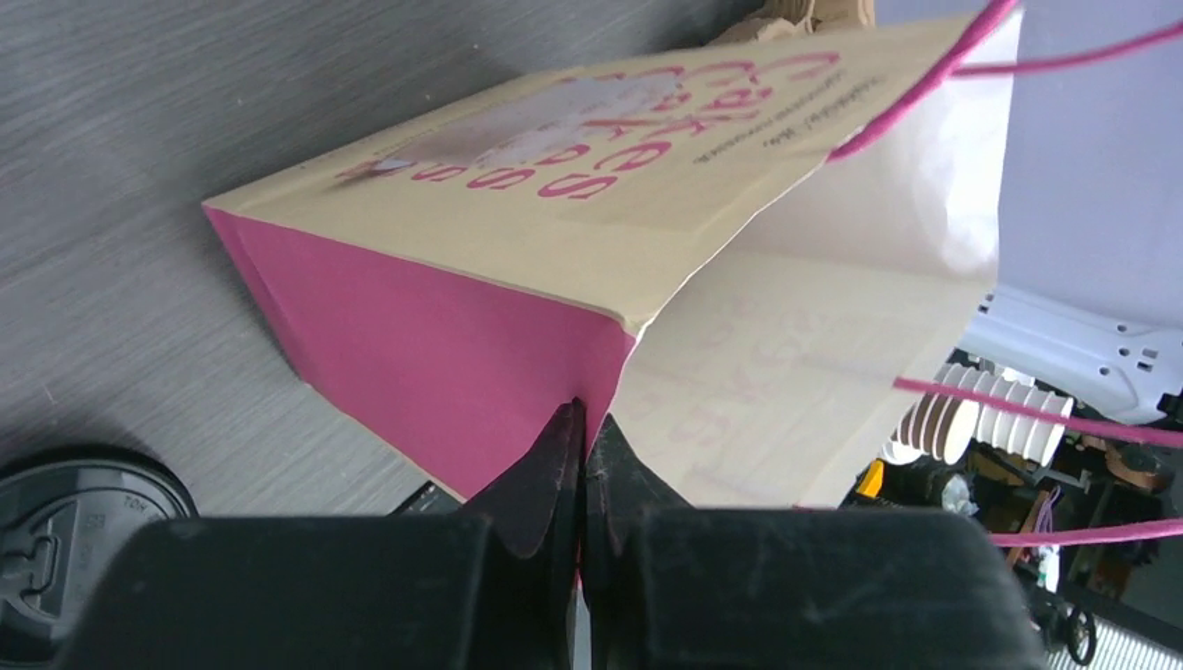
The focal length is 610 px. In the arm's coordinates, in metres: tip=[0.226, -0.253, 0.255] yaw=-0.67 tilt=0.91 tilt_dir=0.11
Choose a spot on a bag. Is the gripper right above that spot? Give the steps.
Bag: at (507, 250)
Spot straight below the gripper: (282, 279)
Offset right in the picture ≈ -0.010 m (measured parallel to the ground, though from here the point appears right of the landing spot)
Offset up in the picture ≈ 0.039 m
Picture right, in the arm's axes = (cos(yaw), sin(yaw)) = (cos(-0.67), sin(-0.67)) = (0.784, -0.621)
Picture up, in the arm's axes = (-sin(yaw), cos(yaw)) = (0.621, 0.784)
Move = offset right × picture right + offset up × picture up = -0.010 × (0.784, -0.621) + 0.039 × (0.621, 0.784) = (0.016, 0.037) m
Goal = tip + move = (0.226, -0.253) + (0.016, 0.037) = (0.242, -0.216) m
Distance to move = √(0.016² + 0.037²) = 0.040 m
Lined up (within 0.02 m)? 0.040 ≥ 0.02, so no
